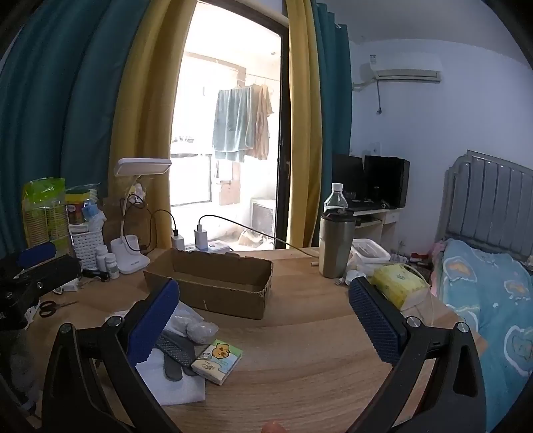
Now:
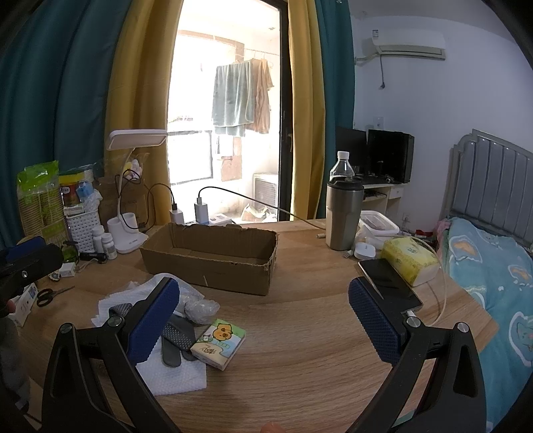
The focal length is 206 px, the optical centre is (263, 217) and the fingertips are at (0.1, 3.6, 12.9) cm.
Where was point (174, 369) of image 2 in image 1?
[176, 383]
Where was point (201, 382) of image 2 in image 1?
[201, 395]
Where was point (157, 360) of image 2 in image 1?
[160, 374]
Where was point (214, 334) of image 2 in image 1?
[213, 353]
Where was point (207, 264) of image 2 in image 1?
[206, 290]
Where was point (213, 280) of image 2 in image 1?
[212, 305]
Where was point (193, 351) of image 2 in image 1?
[194, 367]
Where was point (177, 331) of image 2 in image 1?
[179, 349]
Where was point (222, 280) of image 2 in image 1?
[220, 305]
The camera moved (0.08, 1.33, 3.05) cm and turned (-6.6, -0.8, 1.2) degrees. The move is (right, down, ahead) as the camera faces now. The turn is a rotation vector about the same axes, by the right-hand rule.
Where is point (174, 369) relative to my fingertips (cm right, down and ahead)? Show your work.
In image 1: (176, 383)
Lens distortion: too large to triangulate
Estimated depth ≈ 18.3 cm
Right of the camera ≈ -10.9 cm
Down from the camera ≈ 18.6 cm
From the fingertips = (right, down, depth) − fingertips = (-10.9, 18.6, 18.3) − (0.1, 3.6, 12.9) = (-11.0, 15.0, 5.4) cm
Between the fingers? no
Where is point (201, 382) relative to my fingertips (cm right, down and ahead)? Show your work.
In image 1: (201, 395)
Lens distortion: too large to triangulate
Estimated depth ≈ 17.3 cm
Right of the camera ≈ -7.2 cm
Down from the camera ≈ 19.2 cm
From the fingertips = (right, down, depth) − fingertips = (-7.2, 19.2, 17.3) − (0.1, 3.6, 12.9) = (-7.3, 15.6, 4.4) cm
Between the fingers? no
